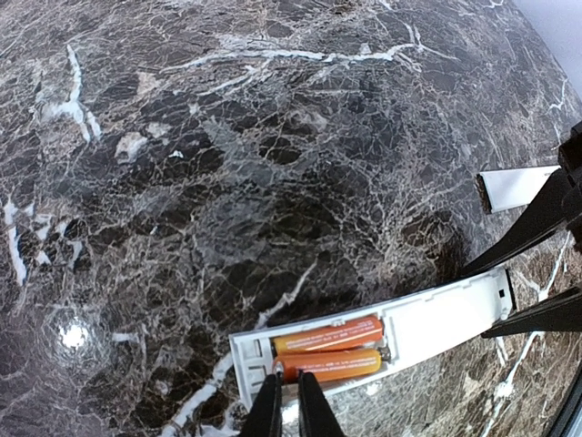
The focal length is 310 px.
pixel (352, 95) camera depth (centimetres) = 17
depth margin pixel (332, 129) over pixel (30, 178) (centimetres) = 5
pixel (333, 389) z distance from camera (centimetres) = 10
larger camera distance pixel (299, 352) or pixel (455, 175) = pixel (455, 175)
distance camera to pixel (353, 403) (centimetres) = 13
